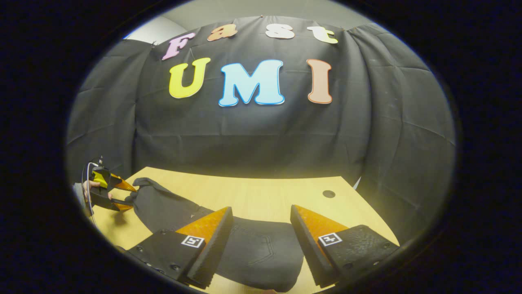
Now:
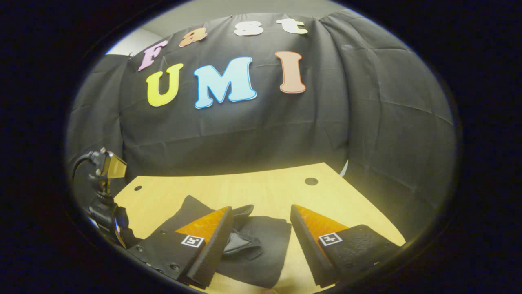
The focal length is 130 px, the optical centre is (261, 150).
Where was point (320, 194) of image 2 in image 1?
[336, 207]
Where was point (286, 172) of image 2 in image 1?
[304, 182]
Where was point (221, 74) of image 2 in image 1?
[249, 74]
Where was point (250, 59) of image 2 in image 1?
[281, 62]
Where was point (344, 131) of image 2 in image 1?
[363, 147]
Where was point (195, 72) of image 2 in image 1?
[222, 69]
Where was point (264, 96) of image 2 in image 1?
[292, 102]
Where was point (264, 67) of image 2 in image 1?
[294, 73]
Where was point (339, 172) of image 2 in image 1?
[352, 185]
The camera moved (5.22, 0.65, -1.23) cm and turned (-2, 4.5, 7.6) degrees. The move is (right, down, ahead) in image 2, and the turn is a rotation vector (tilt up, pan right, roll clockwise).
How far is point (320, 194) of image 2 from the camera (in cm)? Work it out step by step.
Match in image 1: (336, 207)
Lens distortion: too large to triangulate
Depth ≈ 38.0 cm
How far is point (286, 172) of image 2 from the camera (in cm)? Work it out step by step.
Match in image 1: (304, 182)
Lens distortion: too large to triangulate
Depth ≈ 55.2 cm
